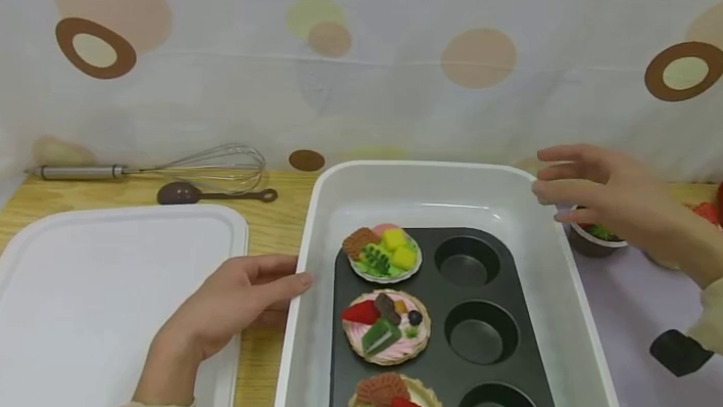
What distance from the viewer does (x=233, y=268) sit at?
1.416 feet

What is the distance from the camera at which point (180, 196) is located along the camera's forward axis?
60.7 centimetres

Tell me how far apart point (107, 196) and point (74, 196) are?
3.7cm

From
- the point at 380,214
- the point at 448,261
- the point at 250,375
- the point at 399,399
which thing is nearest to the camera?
the point at 399,399

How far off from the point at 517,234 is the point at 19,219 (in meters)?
0.553

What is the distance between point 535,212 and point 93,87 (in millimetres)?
494

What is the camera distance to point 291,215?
0.593 meters

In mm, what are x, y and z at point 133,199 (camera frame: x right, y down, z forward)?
(-269, -6, 616)

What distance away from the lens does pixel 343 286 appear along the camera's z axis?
491 millimetres

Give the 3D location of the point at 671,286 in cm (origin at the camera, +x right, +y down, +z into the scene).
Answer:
(31.8, 9.5, 51.0)

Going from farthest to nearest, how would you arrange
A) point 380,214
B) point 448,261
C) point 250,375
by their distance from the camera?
1. point 380,214
2. point 448,261
3. point 250,375

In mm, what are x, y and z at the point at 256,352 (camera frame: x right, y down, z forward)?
(-95, 150, 479)

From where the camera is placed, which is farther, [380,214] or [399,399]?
[380,214]

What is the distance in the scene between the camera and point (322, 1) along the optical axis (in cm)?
44.6

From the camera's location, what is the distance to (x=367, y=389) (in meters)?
0.390

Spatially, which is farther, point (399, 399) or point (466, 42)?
point (466, 42)

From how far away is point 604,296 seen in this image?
50.7 cm

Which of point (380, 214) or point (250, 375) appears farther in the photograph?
point (380, 214)

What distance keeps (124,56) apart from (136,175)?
0.179 m

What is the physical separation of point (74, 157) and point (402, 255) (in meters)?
0.459

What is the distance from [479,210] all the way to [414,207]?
73 mm

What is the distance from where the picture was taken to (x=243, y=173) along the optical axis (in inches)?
23.63

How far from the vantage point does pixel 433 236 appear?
540 millimetres
